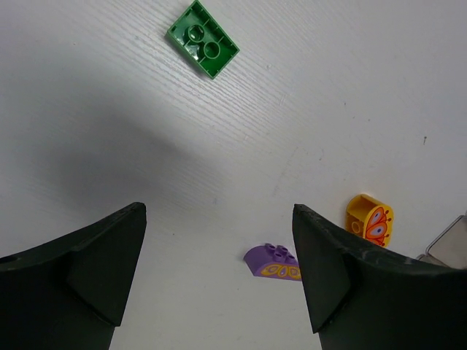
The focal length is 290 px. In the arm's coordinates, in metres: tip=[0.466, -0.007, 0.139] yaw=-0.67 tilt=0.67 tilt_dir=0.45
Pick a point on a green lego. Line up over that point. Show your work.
Green lego: at (197, 34)
Spot straight below the gripper: (179, 159)
Error right in the picture: about 0.016 m
Error up in the picture: about 0.102 m
Picture right, in the arm's axes = (cos(yaw), sin(yaw)) = (cos(-0.67), sin(-0.67)) = (0.784, -0.621)
Picture up, in the arm's axes = (-sin(yaw), cos(yaw)) = (0.621, 0.784)
Move = error right * picture right + error up * picture up = 0.016 * (0.784, -0.621) + 0.102 * (0.621, 0.784) = (0.076, 0.070) m
Target = tip + move = (0.466, -0.007) + (0.076, 0.070) = (0.542, 0.063) m
Distance to move = sqrt(0.076^2 + 0.070^2) = 0.103 m
Lined up to begin with (within 0.02 m)? 0.103 >= 0.02, so no
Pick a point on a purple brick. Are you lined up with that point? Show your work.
Purple brick: at (268, 260)
Spot straight below the gripper: (179, 159)
Error right in the picture: about 0.080 m
Error up in the picture: about -0.105 m
Picture right, in the arm's axes = (cos(yaw), sin(yaw)) = (cos(-0.67), sin(-0.67)) = (0.784, -0.621)
Picture up, in the arm's axes = (-sin(yaw), cos(yaw)) = (0.621, 0.784)
Move = error right * picture right + error up * picture up = 0.080 * (0.784, -0.621) + (-0.105) * (0.621, 0.784) = (-0.002, -0.132) m
Target = tip + move = (0.466, -0.007) + (-0.002, -0.132) = (0.464, -0.139) m
Distance to move = sqrt((-0.002)^2 + (-0.132)^2) = 0.132 m
Lined up (within 0.02 m)? 0.132 >= 0.02, so no
